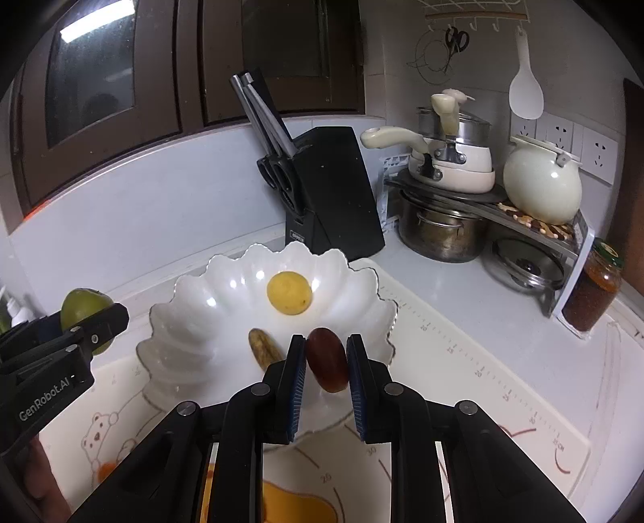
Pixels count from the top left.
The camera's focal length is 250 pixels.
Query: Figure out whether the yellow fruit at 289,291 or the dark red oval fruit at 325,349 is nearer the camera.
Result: dark red oval fruit
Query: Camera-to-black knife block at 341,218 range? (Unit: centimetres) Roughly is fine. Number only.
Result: 36
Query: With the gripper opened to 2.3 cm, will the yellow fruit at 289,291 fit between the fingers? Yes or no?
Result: No.
